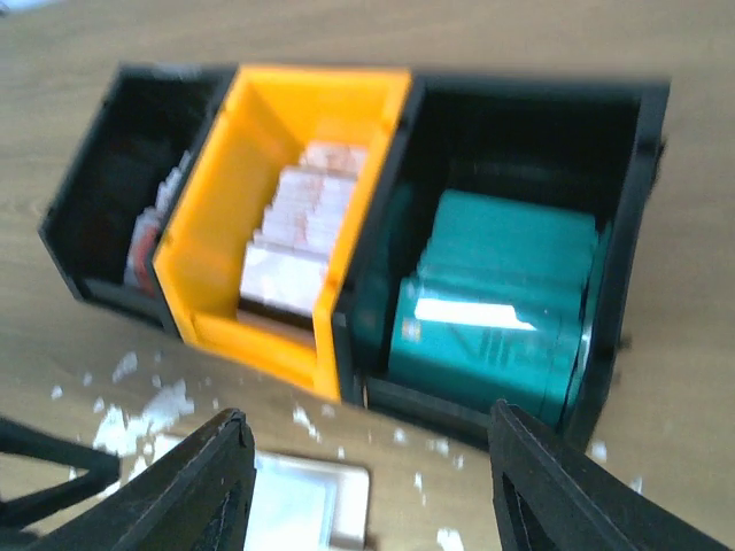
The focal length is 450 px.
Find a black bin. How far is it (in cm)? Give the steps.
Location: (159, 109)
Edge pixels: (103, 305), (156, 64)
Span in pixels = sqrt((156 - 103)**2 + (305 - 64)**2) = 247 px
True span ~ 18.2 cm
Depth = focal length * true span / span in pixels = 450 * 18.2 / 247 = 33.2 cm
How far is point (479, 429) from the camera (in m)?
0.210
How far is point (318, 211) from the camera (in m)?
0.302
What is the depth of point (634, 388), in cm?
22.9
